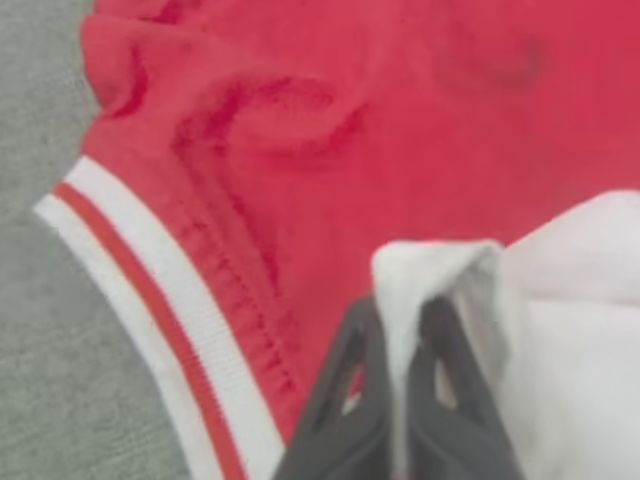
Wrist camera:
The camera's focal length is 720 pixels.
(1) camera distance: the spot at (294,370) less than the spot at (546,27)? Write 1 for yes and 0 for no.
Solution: 1
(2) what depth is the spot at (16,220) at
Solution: It's about 16.1 cm away.
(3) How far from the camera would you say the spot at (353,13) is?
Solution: Its depth is about 17.4 cm.
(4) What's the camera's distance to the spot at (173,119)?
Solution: The camera is 15.5 cm from the spot at (173,119).
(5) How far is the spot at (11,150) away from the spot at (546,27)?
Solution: Approximately 12.9 cm.
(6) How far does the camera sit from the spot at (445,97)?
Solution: Somewhere near 15.5 cm.
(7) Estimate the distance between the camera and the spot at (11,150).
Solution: That's 17.3 cm.
